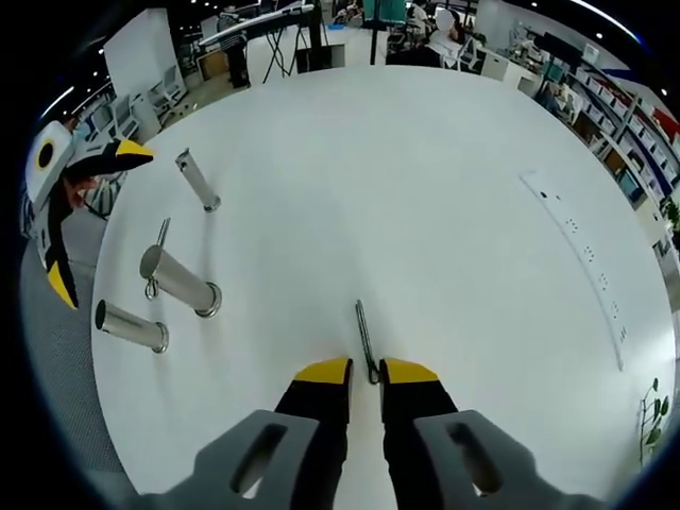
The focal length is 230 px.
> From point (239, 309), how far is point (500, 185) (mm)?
About 274 millimetres apart.
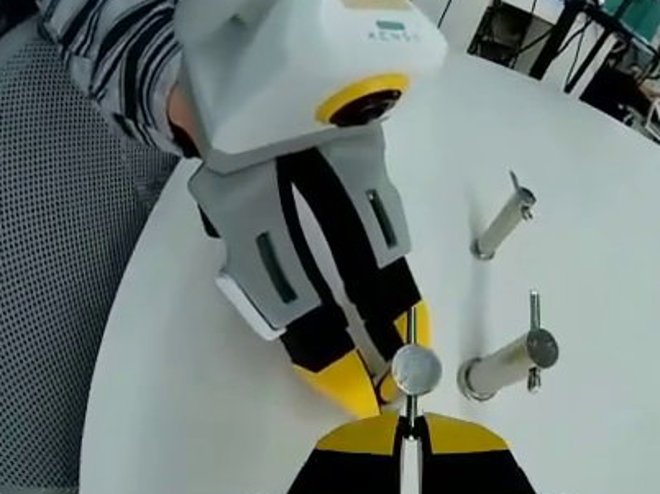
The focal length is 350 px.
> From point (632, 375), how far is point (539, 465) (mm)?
About 123 millimetres apart.
